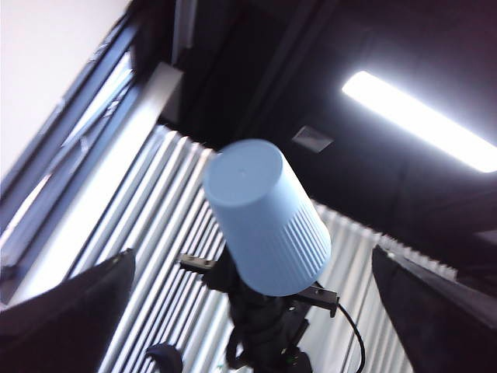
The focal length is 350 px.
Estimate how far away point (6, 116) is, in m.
1.225
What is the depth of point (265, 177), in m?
0.243
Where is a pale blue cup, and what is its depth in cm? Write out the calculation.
Pixel: (276, 236)
Edges: (223, 149), (304, 287)
Size in pixels = √((304 − 223)² + (287 − 149)²) = 160 px
Actual size ≈ 12.1 cm
Depth = focal length × actual size ÷ size in pixels = 350 × 12.1 ÷ 160 = 26.5 cm
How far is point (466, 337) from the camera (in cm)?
8.4
